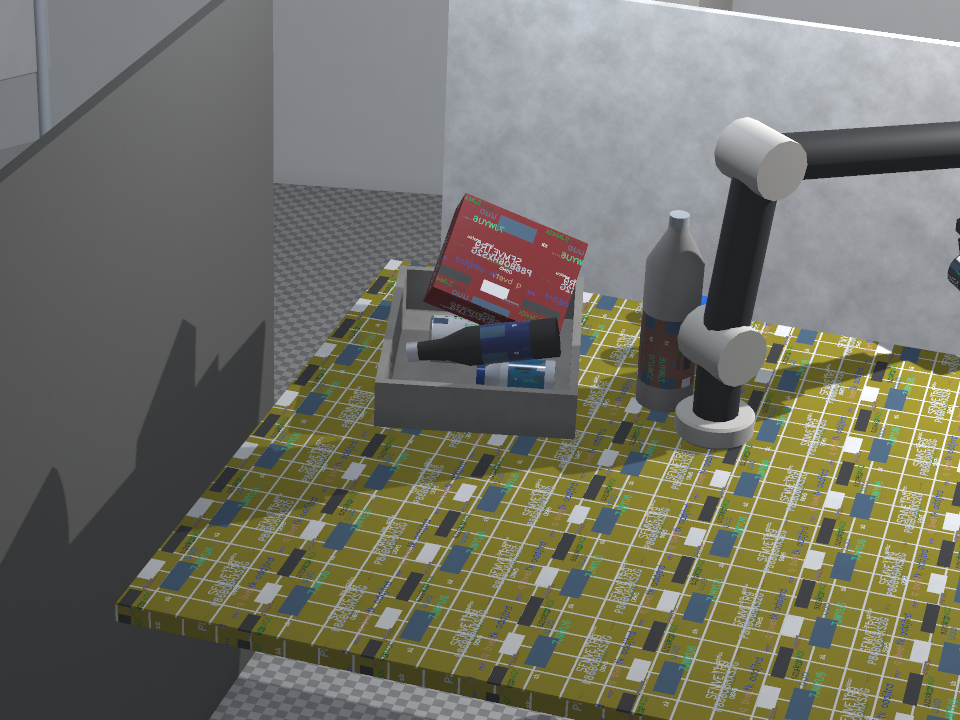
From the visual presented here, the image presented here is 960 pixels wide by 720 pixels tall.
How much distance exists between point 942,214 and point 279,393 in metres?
1.766

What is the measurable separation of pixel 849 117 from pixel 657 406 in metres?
0.741

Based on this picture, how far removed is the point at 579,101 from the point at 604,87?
54 mm

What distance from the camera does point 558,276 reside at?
3.659 metres

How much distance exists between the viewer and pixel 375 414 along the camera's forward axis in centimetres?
352.0

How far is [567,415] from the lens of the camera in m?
3.500

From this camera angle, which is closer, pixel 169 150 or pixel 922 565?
pixel 922 565

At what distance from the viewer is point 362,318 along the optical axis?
3.839 meters

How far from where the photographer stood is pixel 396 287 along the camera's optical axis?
3.775m

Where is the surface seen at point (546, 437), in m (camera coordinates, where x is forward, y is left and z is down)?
(3.520, -0.099, 0.115)

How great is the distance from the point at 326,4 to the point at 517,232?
2517 millimetres

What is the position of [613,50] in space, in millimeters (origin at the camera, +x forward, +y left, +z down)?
(4103, -232, -537)

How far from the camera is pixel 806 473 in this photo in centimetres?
345.7

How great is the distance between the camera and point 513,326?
140.33 inches

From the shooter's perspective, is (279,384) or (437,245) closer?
(279,384)

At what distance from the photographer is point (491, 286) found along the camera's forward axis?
362.1cm

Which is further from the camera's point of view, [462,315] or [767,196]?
[462,315]
